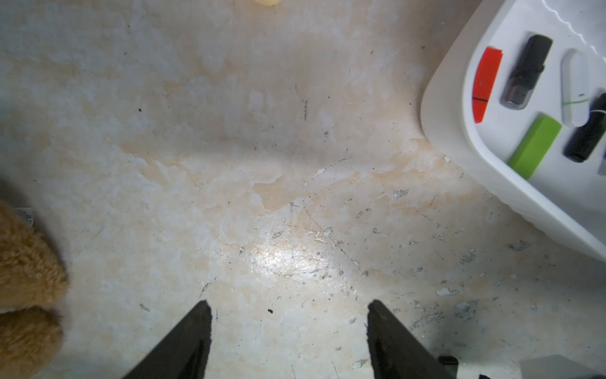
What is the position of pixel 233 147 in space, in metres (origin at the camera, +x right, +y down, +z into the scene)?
(-0.059, -0.035, 0.193)

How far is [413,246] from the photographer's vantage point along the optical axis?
21.2 cm

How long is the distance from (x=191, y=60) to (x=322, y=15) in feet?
0.384

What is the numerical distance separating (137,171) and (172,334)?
17.2 centimetres

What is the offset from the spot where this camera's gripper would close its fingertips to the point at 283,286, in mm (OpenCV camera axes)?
(-14, 42, 121)

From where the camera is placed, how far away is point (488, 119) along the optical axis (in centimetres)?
19.2

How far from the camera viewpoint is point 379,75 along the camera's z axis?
0.187m

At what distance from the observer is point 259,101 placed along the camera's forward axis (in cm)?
18.8

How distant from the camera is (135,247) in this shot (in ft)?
0.675

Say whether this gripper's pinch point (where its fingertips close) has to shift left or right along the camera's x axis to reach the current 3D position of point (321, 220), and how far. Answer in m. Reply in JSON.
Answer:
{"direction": "right", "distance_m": 0.023}

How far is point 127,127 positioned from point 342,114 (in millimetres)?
191

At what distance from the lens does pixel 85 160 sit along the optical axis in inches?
7.53

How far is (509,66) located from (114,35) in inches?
13.37

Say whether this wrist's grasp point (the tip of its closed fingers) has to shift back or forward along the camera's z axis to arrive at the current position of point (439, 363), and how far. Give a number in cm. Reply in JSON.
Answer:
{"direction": "back", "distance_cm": 3.3}

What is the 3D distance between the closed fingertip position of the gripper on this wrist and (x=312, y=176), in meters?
0.122

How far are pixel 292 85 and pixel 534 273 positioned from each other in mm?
304

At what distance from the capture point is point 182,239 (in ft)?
0.674

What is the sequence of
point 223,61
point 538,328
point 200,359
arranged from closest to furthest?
1. point 200,359
2. point 223,61
3. point 538,328

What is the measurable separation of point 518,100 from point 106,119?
0.361 meters

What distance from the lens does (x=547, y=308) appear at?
0.744 feet

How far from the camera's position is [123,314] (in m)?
0.216

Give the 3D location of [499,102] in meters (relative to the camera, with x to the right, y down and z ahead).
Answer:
(0.181, -0.073, 0.190)

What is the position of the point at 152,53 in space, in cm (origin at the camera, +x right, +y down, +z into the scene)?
(-12.3, -10.8, 18.0)

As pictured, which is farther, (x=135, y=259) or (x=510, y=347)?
(x=510, y=347)

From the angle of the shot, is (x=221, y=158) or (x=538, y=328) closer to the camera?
(x=221, y=158)

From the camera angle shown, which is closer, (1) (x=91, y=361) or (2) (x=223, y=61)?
(2) (x=223, y=61)

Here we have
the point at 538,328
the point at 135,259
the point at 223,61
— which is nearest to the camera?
the point at 223,61
